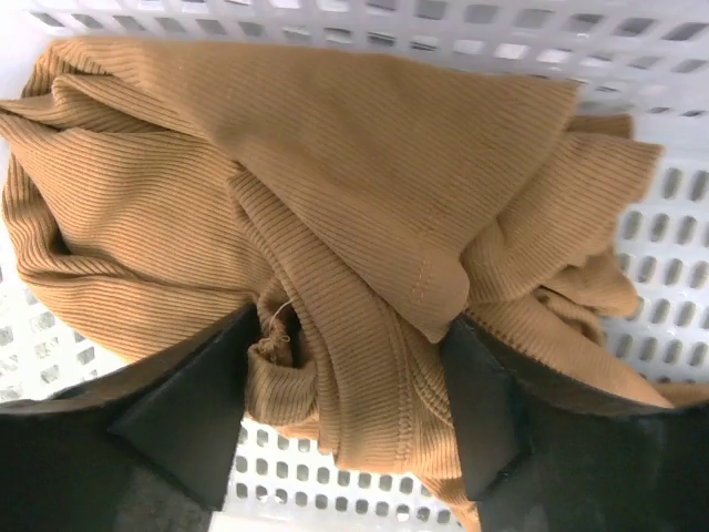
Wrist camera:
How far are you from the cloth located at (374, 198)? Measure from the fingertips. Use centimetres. 5.1cm
